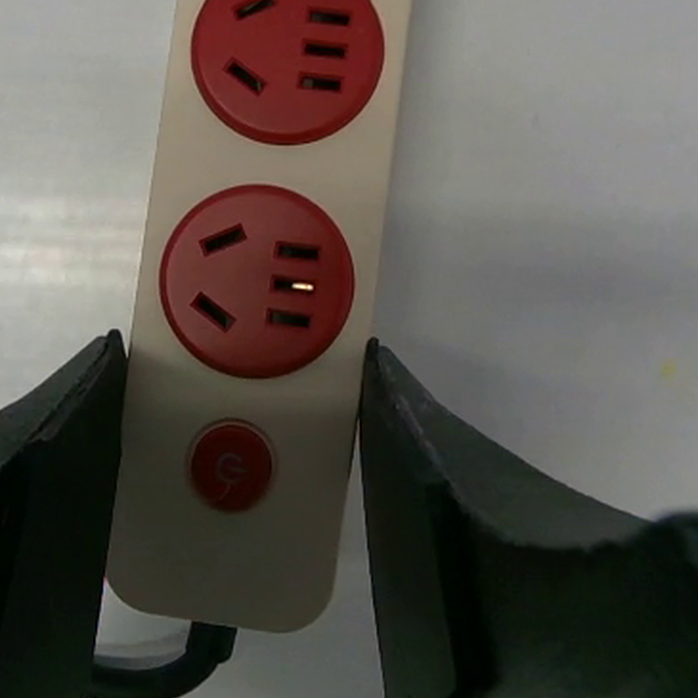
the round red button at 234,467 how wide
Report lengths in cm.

About 1.5 cm.

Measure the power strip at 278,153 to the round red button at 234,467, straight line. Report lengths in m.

About 0.056 m.

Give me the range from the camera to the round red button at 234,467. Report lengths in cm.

About 13.2 cm.

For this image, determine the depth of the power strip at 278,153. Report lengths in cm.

About 13.5 cm.

